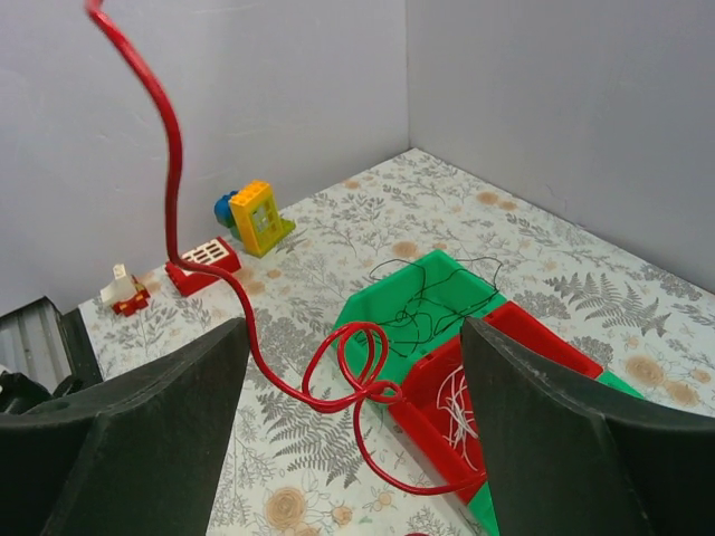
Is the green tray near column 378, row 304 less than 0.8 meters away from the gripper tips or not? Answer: Yes
